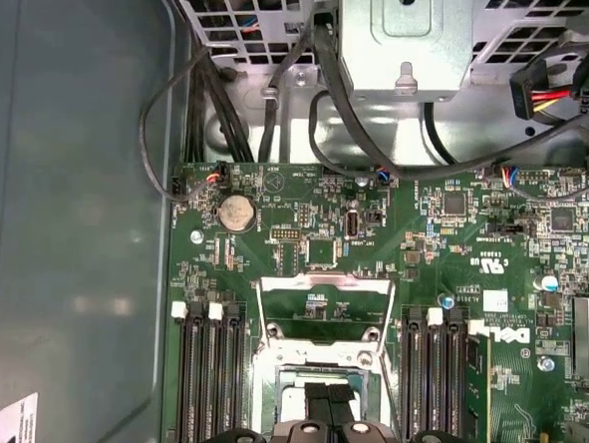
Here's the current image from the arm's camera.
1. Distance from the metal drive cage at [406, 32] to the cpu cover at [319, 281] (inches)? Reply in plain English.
As the crow flies, the cpu cover at [319, 281] to the metal drive cage at [406, 32] is 5.1 in.
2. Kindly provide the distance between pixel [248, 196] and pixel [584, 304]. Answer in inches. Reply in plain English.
Going straight from pixel [248, 196] to pixel [584, 304] covers 7.5 in.
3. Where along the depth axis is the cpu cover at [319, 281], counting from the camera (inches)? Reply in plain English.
Judging by eye, the cpu cover at [319, 281] is 8.7 in from the camera.
